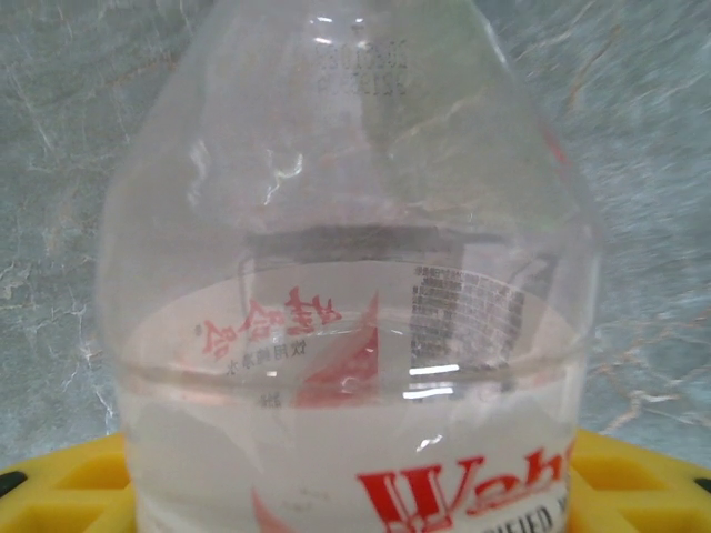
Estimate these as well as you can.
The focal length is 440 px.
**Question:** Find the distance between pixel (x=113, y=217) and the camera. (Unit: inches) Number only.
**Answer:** 5.8

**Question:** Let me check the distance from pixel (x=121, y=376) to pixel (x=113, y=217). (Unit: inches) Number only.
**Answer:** 2.1

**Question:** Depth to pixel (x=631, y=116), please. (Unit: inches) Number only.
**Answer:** 5.6

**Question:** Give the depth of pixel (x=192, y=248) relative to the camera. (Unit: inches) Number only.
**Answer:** 5.5

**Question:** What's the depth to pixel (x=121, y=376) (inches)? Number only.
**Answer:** 5.7

